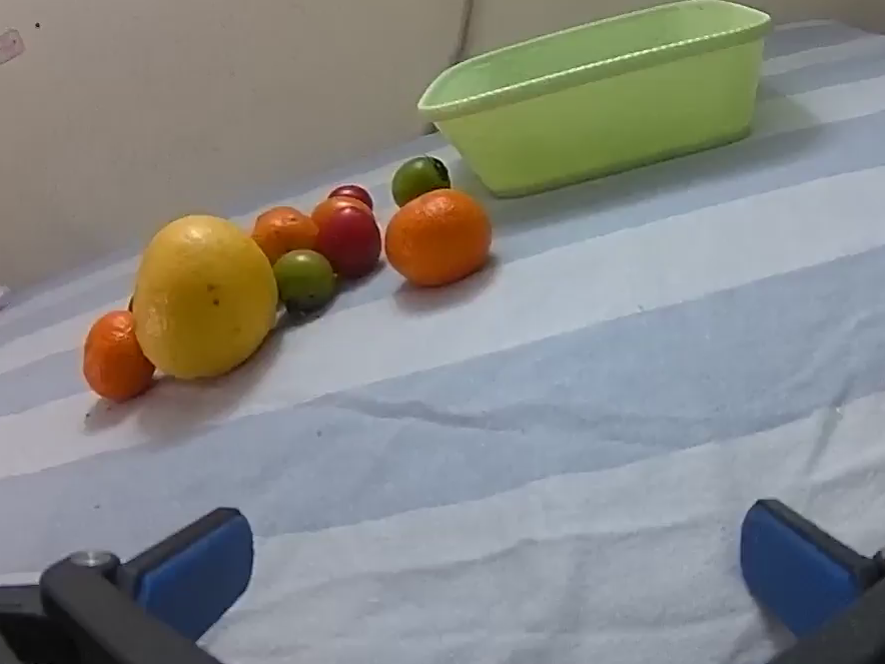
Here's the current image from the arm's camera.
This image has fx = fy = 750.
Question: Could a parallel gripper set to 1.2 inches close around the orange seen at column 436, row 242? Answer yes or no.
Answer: No.

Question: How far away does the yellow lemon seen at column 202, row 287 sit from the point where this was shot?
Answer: 10.7 inches.

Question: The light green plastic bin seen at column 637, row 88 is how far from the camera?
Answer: 12.3 inches.

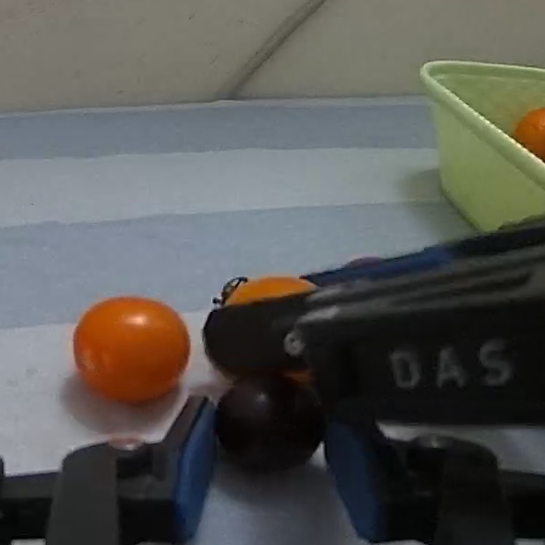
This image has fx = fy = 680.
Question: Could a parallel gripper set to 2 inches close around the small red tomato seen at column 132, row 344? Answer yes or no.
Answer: Yes.

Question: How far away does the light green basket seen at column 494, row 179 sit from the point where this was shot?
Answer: 10.2 inches.

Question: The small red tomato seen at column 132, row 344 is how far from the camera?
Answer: 6.6 inches.

